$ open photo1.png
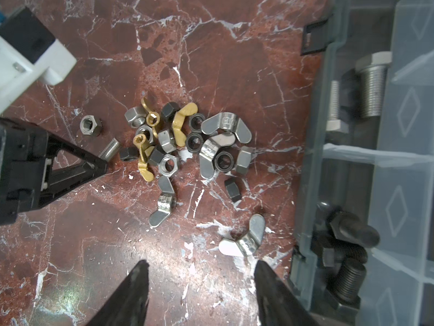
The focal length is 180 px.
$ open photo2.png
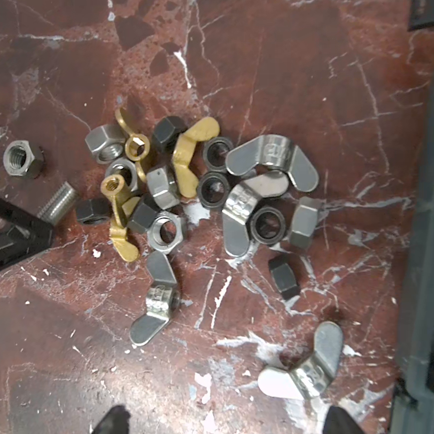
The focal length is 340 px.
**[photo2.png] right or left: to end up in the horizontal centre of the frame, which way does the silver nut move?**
right

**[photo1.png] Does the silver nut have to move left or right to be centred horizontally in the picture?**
right

